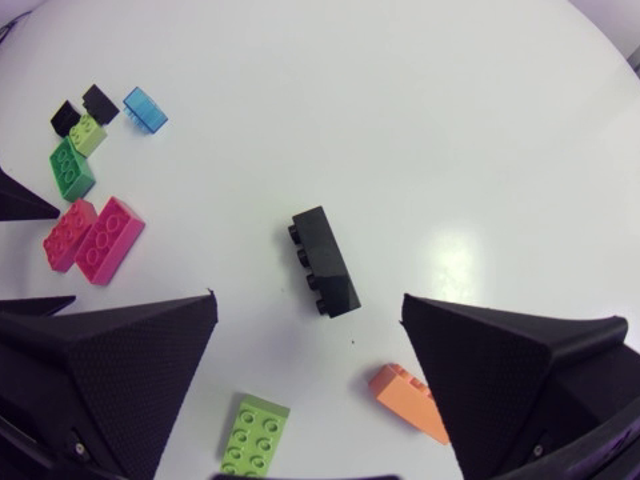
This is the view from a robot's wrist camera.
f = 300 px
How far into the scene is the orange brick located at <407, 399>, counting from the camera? 15.5 centimetres.
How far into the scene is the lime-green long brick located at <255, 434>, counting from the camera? 16.4 centimetres.
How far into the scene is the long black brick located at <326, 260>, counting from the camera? 17.2 centimetres.
